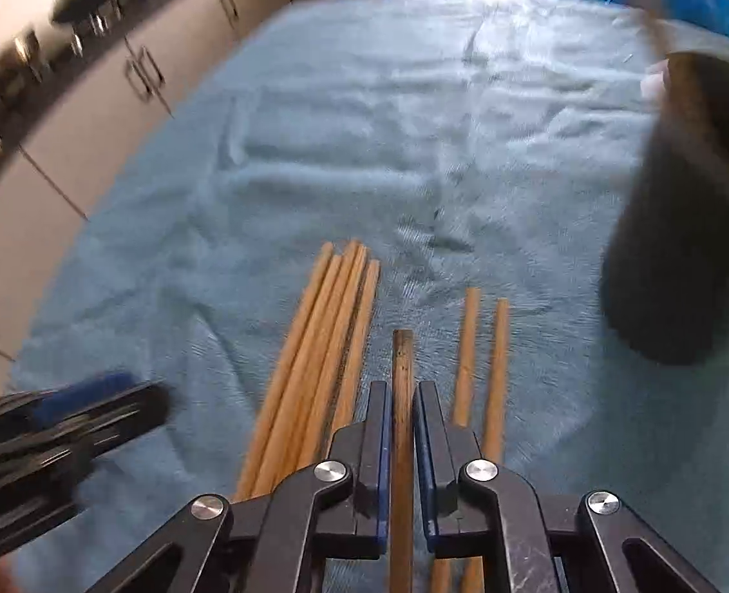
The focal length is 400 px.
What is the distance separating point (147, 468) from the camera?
0.168 metres

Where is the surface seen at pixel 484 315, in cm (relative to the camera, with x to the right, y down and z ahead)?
(5.1, 0.8, 16.4)

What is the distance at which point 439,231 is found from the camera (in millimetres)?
191

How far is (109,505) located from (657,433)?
268mm

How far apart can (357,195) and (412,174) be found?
3.3cm

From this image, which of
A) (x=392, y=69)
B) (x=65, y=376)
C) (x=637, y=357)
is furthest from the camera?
(x=392, y=69)

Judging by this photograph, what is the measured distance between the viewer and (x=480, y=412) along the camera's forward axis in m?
0.146

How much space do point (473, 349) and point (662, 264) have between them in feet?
0.274

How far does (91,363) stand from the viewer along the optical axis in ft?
0.695

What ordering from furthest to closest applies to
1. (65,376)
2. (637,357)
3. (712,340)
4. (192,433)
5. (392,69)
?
1. (392,69)
2. (65,376)
3. (192,433)
4. (637,357)
5. (712,340)

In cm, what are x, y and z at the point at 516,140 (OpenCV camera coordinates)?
(8.9, -9.3, 21.0)

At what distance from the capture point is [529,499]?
0.219 ft

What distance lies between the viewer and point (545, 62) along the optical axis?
24.4 centimetres

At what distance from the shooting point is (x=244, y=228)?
228 millimetres

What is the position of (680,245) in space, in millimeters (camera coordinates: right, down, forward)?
(87, -14, 83)

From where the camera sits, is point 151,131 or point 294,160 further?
point 151,131

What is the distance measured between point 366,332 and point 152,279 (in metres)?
0.152

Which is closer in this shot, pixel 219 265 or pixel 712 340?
pixel 712 340

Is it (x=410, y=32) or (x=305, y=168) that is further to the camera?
(x=410, y=32)

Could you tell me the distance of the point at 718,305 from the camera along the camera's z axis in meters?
0.085

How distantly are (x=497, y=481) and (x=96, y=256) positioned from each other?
317 millimetres

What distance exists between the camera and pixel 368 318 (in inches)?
7.01

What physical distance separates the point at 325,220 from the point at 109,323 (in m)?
0.160
